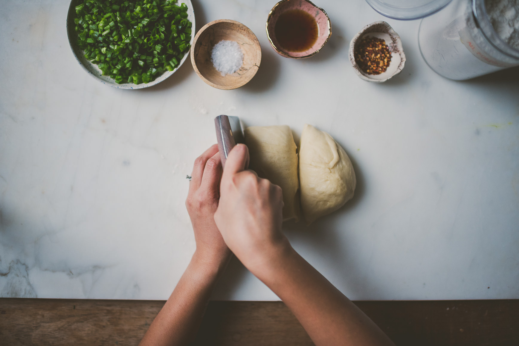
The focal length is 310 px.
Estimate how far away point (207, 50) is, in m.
0.348
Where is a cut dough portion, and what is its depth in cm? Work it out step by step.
Pixel: (323, 174)
Endpoints: (318, 130), (327, 214)
Apparent size = sqrt((327 - 318)^2 + (214 - 130)^2) = 84 px
Real size: about 8.9 cm
Distance from the camera = focal length * real size / apparent size = 310 * 8.9 / 84 = 32.8 cm
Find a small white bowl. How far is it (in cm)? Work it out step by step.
Pixel: (391, 44)
Endpoints: (377, 21), (384, 81)
Apparent size = sqrt((384 - 377)^2 + (81 - 21)^2) = 60 px
Real size: about 6.8 cm
Distance from the camera = focal length * real size / apparent size = 310 * 6.8 / 60 = 35.1 cm
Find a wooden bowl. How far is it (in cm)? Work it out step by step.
Pixel: (215, 37)
Endpoints: (198, 31), (253, 76)
Apparent size = sqrt((253 - 198)^2 + (76 - 31)^2) = 71 px
Real size: about 8.0 cm
Distance from the camera = focal length * real size / apparent size = 310 * 8.0 / 71 = 34.9 cm
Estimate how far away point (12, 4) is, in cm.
35.9
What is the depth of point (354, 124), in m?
0.366
